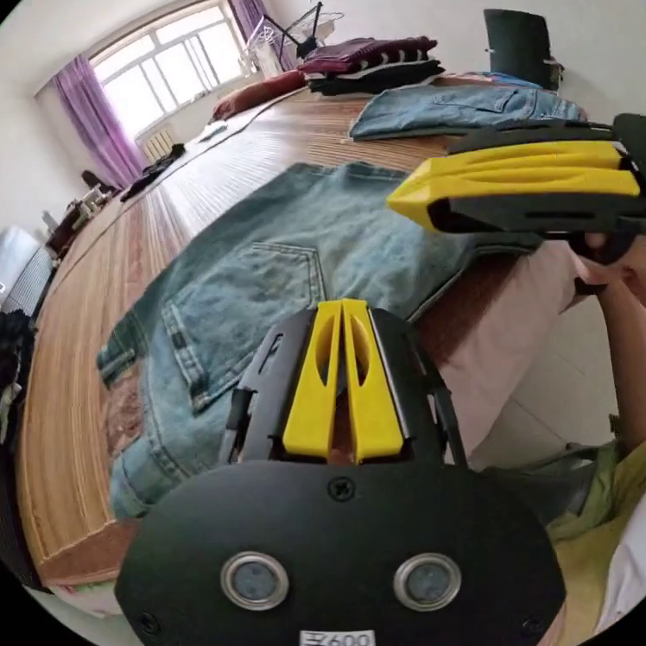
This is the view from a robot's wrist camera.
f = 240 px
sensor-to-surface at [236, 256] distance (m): 0.311
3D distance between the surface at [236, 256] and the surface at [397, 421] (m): 0.303
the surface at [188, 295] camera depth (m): 0.301
